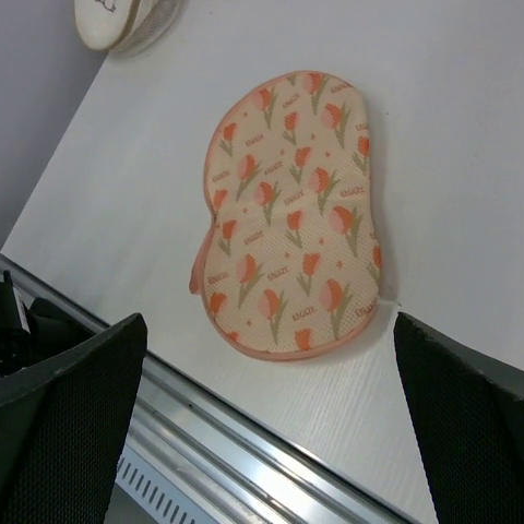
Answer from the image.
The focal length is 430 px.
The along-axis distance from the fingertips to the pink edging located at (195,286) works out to 0.212 m.
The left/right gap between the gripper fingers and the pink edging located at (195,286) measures 0.083 m to the left.
